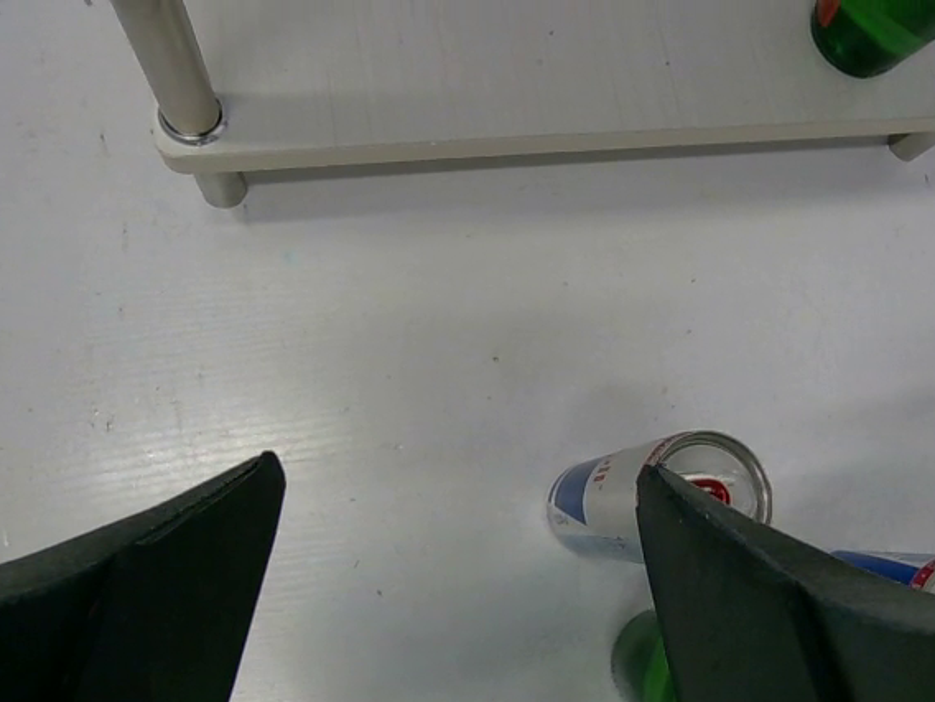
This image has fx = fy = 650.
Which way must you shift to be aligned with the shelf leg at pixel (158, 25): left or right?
Left, judging by the image.
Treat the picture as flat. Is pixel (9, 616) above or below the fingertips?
Pixel (9, 616) appears below the fingertips in the picture.
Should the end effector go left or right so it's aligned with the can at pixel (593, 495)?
Right, I think.
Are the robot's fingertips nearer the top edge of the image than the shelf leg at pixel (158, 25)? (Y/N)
N.
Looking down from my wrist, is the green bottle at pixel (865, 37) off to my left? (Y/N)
N
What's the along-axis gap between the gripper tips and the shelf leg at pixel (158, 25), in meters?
About 0.170 m, forward only.
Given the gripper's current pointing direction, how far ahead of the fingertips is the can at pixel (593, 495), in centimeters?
Something like 6.7 cm.
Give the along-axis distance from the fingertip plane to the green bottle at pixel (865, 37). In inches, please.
11.6 in more.
